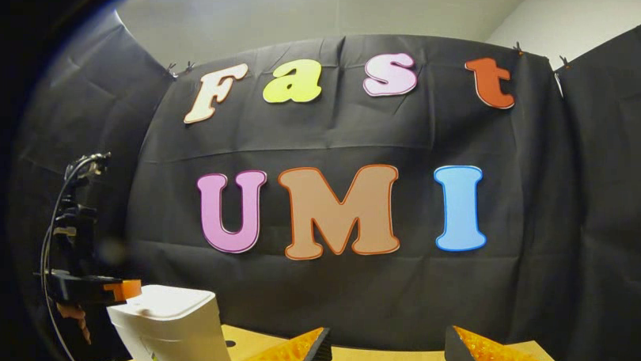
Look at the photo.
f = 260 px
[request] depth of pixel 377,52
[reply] About 951 mm
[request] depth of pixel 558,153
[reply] About 620 mm
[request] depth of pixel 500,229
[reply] About 618 mm
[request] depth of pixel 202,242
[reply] About 887 mm
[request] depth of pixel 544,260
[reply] About 540 mm
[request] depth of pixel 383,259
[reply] About 703 mm
